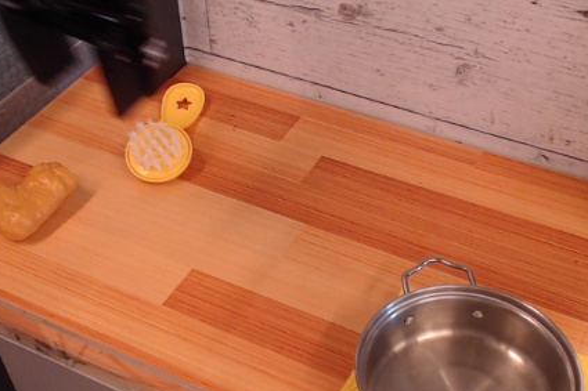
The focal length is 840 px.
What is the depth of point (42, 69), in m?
0.451
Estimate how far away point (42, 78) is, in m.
0.453
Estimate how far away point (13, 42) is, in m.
0.436
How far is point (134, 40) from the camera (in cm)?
39.9
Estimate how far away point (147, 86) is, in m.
0.442
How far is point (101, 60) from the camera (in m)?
0.405
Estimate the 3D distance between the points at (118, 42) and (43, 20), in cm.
5.7
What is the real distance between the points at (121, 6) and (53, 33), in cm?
8.0
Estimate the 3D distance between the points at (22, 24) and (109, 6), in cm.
6.7
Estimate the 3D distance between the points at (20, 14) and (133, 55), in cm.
6.8
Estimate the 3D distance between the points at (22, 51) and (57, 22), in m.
0.032
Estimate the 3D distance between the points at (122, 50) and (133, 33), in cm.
1.0
